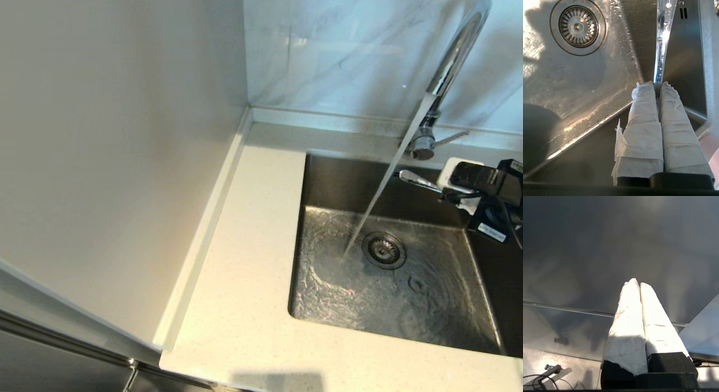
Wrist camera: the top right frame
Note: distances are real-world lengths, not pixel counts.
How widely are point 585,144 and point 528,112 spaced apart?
0.147m

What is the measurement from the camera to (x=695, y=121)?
1.297ft

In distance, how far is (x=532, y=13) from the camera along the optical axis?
335 millimetres

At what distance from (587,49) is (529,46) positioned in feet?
0.371

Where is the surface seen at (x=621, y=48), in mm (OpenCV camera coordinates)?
(2, -124, 443)

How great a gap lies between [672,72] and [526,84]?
30.8 cm

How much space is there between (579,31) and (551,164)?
1.006 feet

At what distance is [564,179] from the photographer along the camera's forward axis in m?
0.379

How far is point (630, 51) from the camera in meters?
0.459

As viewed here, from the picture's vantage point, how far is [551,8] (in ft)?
1.136

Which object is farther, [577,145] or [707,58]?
[577,145]

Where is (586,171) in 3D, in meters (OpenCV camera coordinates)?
(-0.073, 0.156, 0.382)

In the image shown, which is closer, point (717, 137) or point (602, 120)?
point (717, 137)

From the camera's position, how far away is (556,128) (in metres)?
0.416

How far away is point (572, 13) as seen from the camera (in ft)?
1.202

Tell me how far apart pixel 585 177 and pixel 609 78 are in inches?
9.17

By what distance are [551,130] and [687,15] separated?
37.1 centimetres

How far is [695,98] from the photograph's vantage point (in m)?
0.385

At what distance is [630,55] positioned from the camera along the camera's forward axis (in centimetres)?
46.2

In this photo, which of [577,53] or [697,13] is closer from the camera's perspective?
[697,13]

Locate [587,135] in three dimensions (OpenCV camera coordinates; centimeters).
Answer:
(-8.5, 9.6, 46.0)
